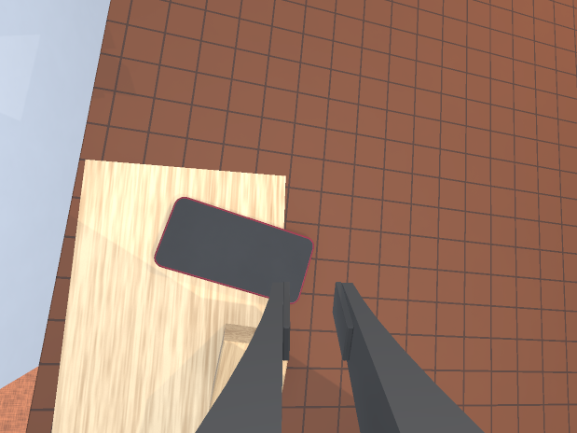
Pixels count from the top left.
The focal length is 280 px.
The surface at (467, 164) has a depth from the camera of 373 mm.
In this image, the depth of the surface at (147, 13) is roughly 316 mm.
The estimated depth of the phone at (232, 249) from the camera is 295 mm.
